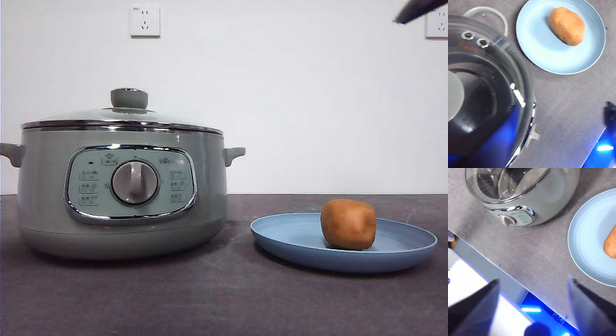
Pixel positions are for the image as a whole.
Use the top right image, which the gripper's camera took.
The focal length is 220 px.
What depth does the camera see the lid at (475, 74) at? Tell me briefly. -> Estimated at 38.8 centimeters.
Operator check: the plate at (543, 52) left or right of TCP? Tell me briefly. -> I'm going with left.
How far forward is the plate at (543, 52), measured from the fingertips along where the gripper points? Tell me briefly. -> Roughly 34.0 centimeters.
